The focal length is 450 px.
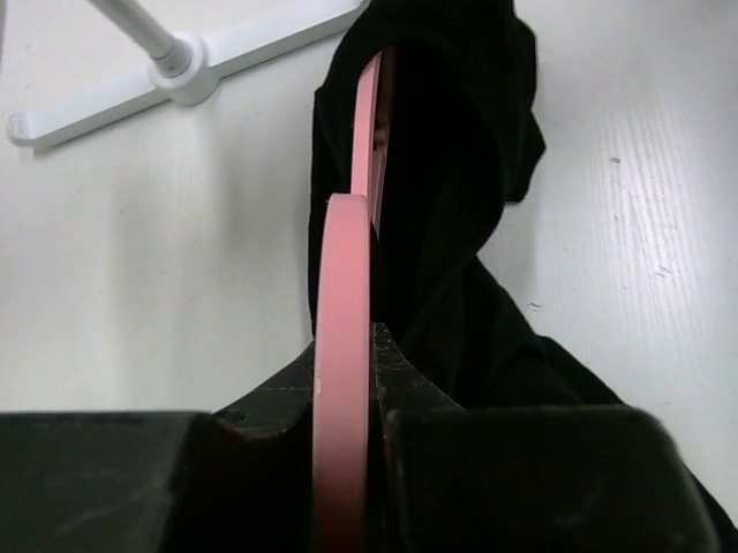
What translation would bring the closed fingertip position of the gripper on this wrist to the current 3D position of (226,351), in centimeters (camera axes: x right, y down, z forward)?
(-11.3, 4.0, 22.0)

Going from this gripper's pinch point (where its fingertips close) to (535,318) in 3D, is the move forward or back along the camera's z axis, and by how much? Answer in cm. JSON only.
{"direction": "forward", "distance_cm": 17.0}

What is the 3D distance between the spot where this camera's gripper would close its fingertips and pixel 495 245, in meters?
0.213

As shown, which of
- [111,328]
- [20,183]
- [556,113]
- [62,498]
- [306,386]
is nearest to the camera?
[62,498]

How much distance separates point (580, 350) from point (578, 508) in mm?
311

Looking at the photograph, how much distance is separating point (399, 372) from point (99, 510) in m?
0.073

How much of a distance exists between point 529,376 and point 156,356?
30.1cm

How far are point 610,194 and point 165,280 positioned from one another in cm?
36.3

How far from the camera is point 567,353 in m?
0.309

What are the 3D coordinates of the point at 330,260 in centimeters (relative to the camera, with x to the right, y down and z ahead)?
(-0.9, -0.5, 9.5)

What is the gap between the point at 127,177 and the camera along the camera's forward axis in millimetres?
418

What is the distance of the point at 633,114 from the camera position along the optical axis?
32.5cm

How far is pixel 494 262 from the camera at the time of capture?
0.332 m

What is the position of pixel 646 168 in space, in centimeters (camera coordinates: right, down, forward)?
(19.5, -8.1, 31.8)

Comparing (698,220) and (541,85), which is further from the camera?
(541,85)

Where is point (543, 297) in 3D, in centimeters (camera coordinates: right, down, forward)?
(12.2, 1.1, 32.1)

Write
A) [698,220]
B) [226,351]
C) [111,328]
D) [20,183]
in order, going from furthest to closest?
1. [20,183]
2. [111,328]
3. [226,351]
4. [698,220]

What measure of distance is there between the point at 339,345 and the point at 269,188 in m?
0.322

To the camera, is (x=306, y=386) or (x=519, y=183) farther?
(x=519, y=183)

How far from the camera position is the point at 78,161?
43.4 cm

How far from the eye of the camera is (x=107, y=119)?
423 millimetres

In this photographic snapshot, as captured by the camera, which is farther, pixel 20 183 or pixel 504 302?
pixel 20 183

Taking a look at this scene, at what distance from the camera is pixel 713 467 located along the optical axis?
0.283 m

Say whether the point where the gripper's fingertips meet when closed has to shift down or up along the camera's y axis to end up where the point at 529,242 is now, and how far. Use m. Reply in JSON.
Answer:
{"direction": "up", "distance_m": 0.046}

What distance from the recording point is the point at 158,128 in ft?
1.373

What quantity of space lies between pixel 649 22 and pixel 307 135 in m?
0.275

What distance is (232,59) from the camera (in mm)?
390
